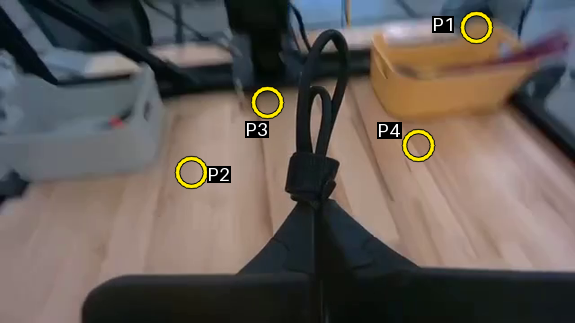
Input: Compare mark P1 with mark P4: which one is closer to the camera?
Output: mark P4
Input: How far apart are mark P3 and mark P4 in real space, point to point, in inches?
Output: 9.2
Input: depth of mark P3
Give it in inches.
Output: 18.5
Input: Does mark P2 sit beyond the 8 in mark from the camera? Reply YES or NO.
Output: YES.
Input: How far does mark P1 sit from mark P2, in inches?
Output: 19.4
